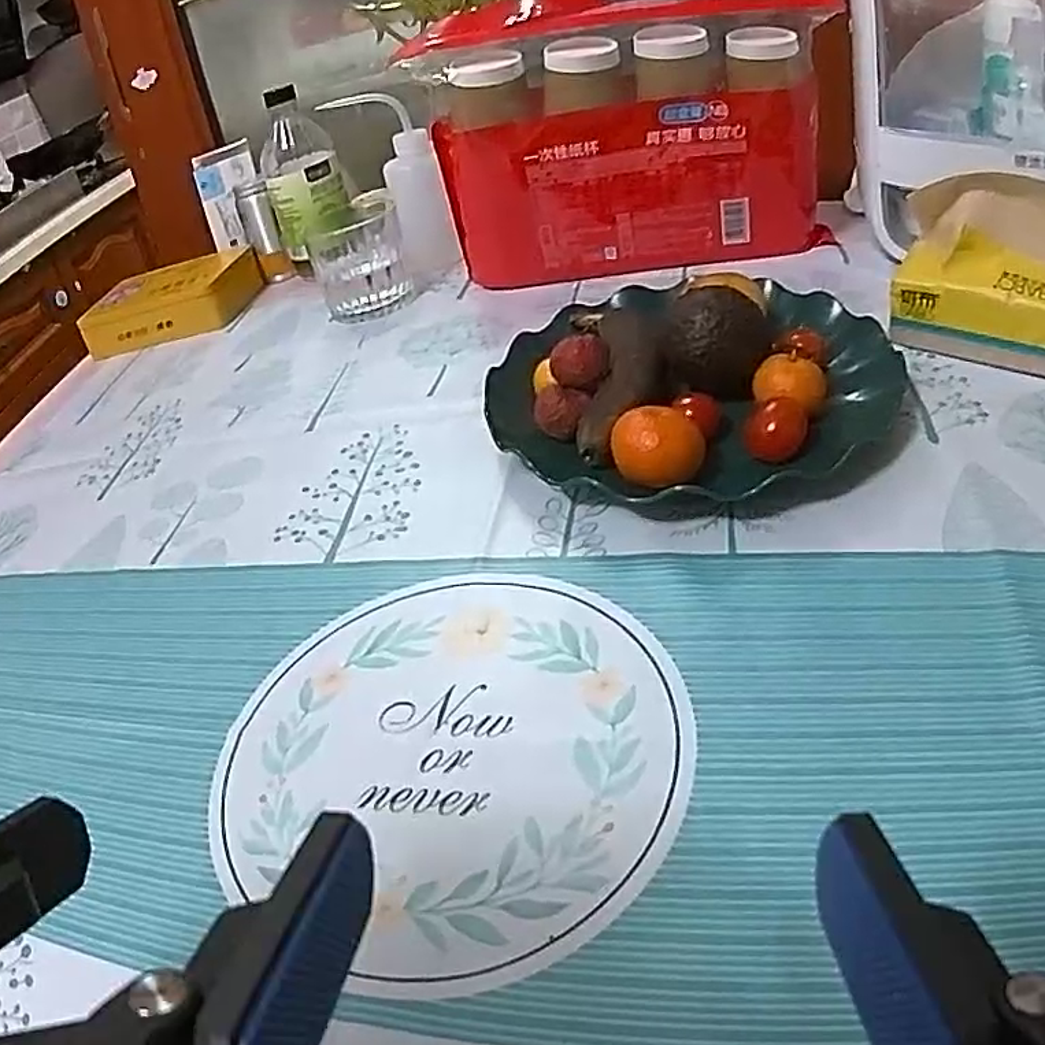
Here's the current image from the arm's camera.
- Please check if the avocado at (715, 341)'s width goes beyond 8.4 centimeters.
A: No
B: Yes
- A: No
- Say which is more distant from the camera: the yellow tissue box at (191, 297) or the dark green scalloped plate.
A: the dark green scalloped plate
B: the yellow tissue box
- B: the yellow tissue box
